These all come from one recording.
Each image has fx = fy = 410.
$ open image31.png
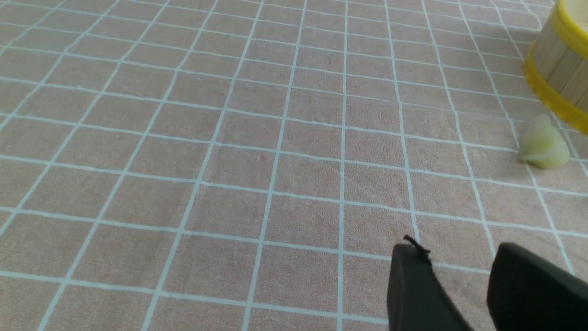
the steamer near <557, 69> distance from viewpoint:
0.380 metres
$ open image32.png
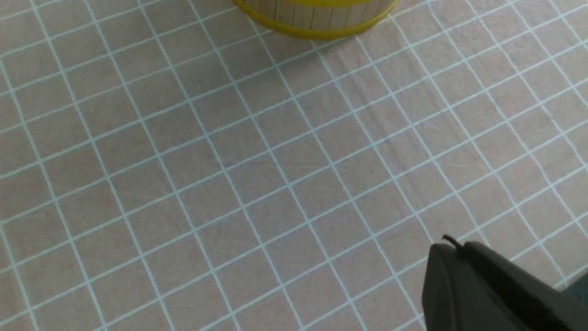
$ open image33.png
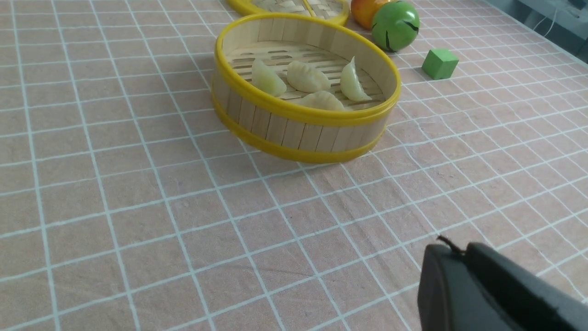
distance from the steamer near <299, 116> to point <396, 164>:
0.154 metres
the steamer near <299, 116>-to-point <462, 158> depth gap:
0.129 metres
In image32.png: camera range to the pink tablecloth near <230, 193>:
0.392 metres
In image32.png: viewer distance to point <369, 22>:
0.448 metres
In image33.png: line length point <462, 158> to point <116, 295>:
0.441 metres
